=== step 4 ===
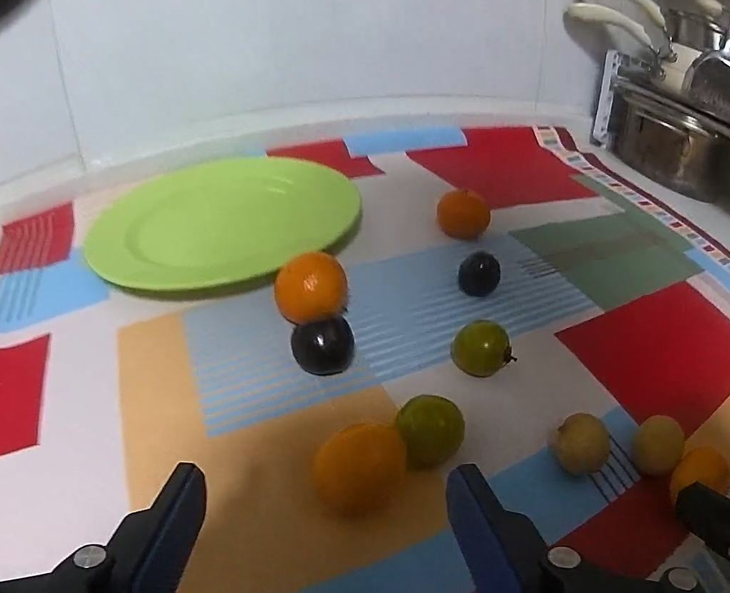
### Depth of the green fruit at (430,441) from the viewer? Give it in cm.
~16.4 centimetres.

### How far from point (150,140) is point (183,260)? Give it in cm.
~19.2 centimetres.

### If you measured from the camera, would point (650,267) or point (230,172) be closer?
Point (650,267).

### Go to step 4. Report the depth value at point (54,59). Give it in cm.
~29.7 centimetres.

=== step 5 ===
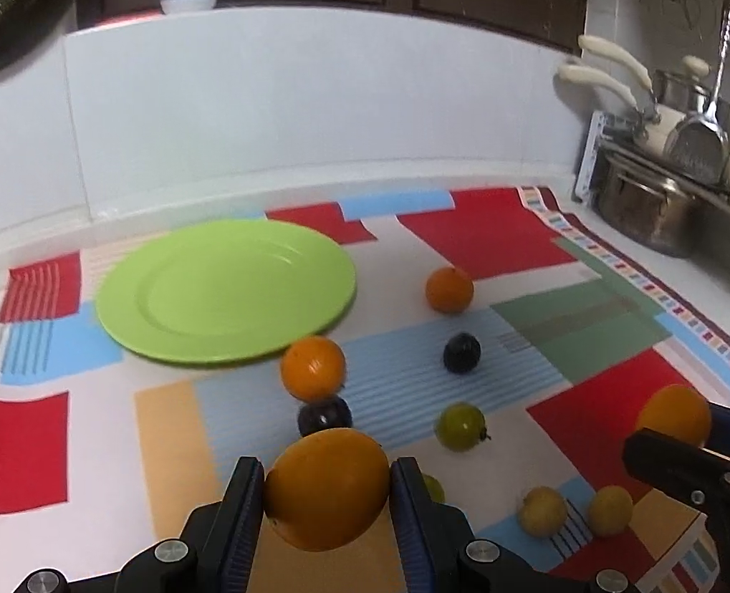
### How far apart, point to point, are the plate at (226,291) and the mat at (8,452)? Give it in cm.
~21.8 centimetres.

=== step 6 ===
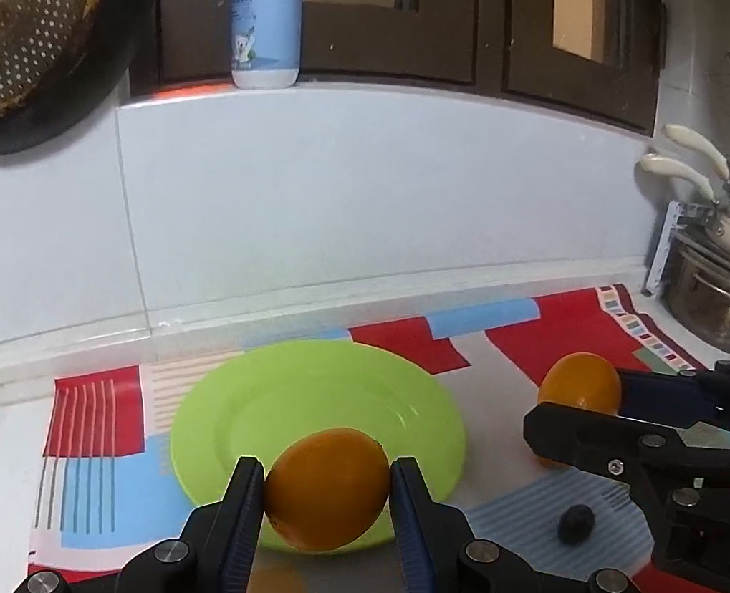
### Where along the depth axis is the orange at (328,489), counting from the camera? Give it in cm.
~9.9 centimetres.

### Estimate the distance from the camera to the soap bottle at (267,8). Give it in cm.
~29.7 centimetres.

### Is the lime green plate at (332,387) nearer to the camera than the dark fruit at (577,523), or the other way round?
The dark fruit.

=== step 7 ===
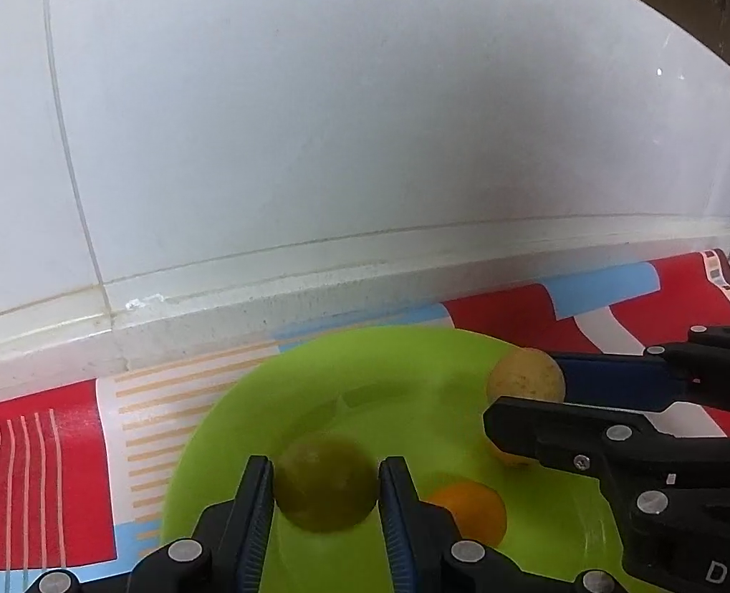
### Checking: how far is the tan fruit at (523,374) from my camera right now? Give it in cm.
~14.1 centimetres.

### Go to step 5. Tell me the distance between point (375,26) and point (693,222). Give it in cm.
~52.8 centimetres.

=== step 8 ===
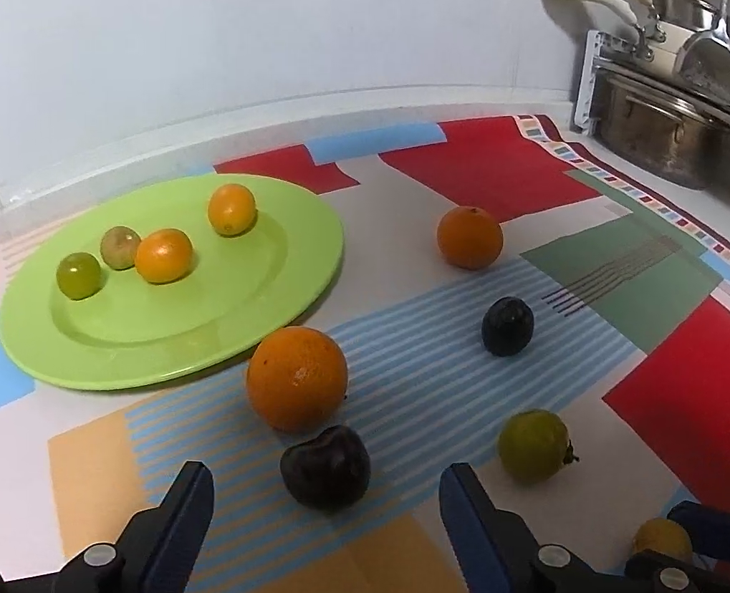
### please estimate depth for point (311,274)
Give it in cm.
~22.7 centimetres.

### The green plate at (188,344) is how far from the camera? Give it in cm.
~19.0 centimetres.

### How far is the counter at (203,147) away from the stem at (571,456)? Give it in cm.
~34.8 centimetres.

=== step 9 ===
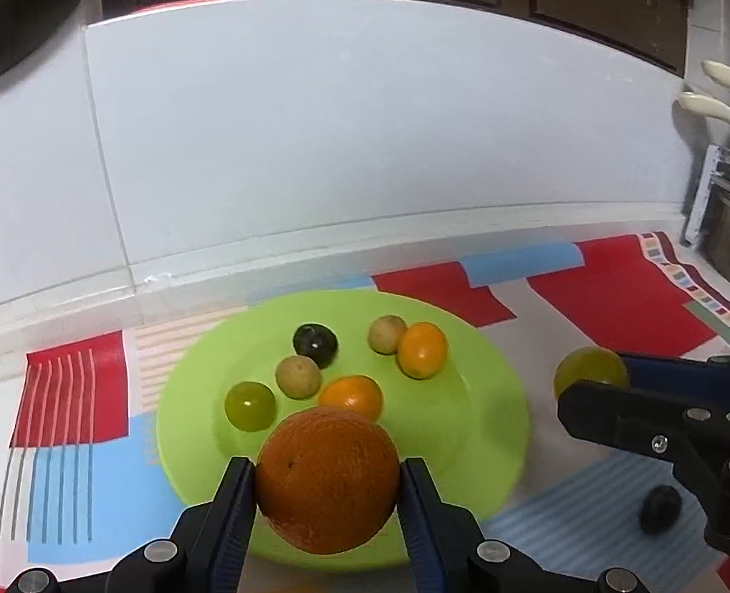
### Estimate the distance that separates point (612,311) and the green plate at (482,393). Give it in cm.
~20.3 centimetres.

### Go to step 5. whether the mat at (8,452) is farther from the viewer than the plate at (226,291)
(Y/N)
N.

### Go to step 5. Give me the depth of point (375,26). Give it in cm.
~42.7 centimetres.

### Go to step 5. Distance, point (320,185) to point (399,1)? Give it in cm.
~27.9 centimetres.

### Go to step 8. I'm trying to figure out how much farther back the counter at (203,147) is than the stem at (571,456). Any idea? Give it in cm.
~20.2 centimetres.

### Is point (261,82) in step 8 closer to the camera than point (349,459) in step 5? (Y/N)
N.

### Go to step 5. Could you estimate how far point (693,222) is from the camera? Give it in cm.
~53.4 centimetres.

